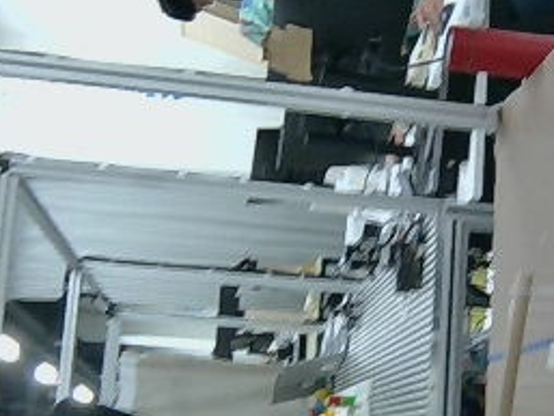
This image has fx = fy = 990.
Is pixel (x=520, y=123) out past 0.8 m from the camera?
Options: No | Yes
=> Yes
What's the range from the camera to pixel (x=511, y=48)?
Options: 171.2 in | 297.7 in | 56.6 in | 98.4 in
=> 56.6 in
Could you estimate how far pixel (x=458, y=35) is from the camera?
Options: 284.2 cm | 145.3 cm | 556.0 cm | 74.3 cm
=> 145.3 cm
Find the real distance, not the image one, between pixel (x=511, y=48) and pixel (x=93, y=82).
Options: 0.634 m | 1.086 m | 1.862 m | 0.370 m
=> 0.634 m
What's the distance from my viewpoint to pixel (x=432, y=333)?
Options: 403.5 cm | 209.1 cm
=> 209.1 cm
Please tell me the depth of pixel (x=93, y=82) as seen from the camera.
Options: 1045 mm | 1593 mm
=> 1593 mm
